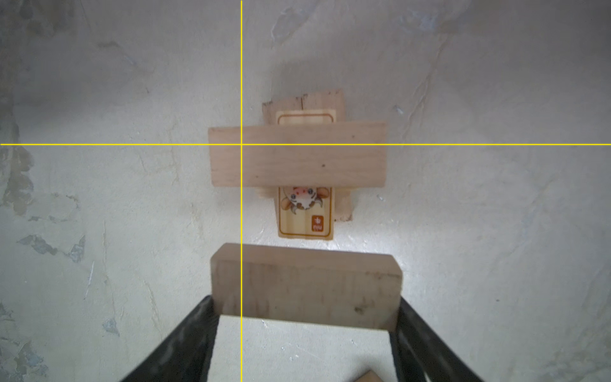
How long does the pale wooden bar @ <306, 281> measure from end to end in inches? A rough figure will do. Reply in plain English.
Based on the photo, the length of the pale wooden bar @ <306, 281> is estimated at 3 inches.
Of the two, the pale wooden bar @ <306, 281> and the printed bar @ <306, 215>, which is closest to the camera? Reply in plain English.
Depth-wise, of the pale wooden bar @ <306, 281> and the printed bar @ <306, 215>, the nearer is the pale wooden bar.
